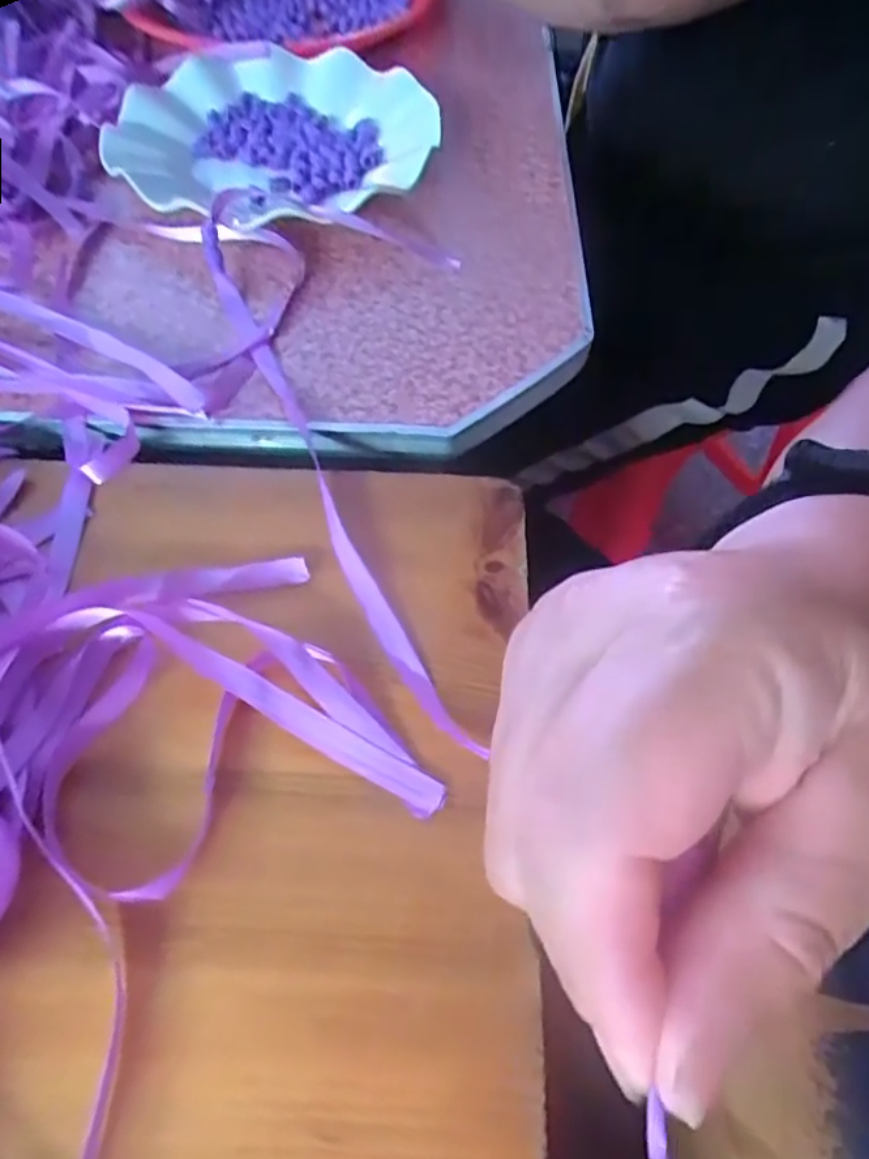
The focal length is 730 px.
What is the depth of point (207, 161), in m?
0.419
